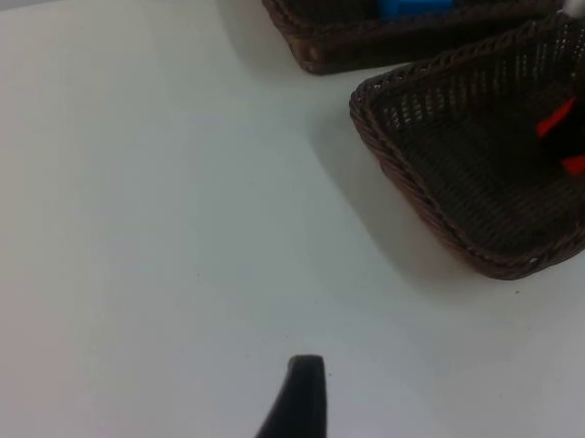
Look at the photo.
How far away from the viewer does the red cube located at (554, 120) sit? 0.491 meters.
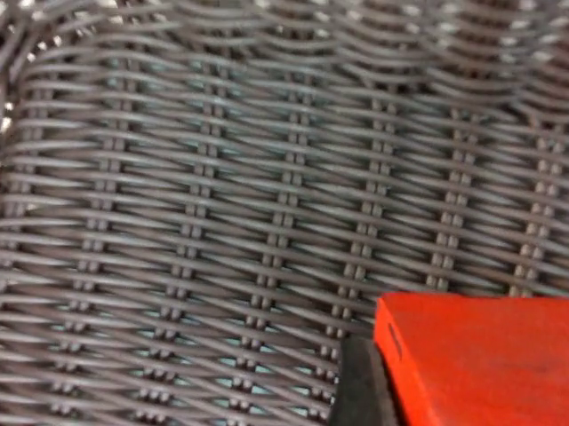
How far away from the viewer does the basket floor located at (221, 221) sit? 0.142 meters.
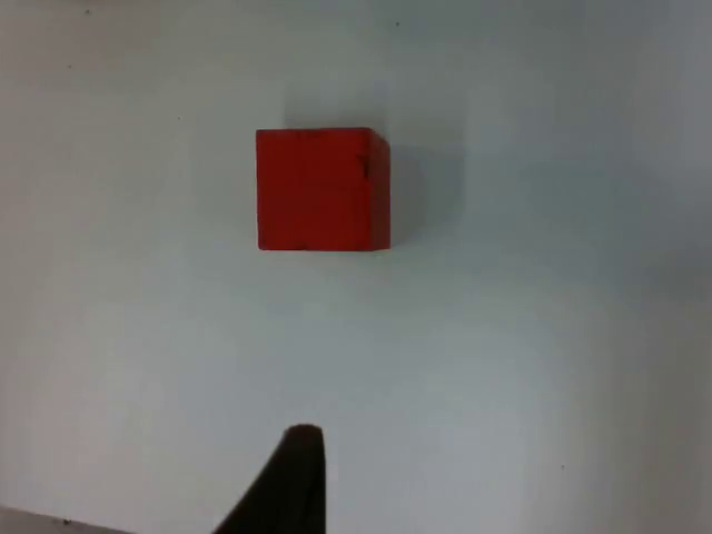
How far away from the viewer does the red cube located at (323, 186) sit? 0.272 meters.
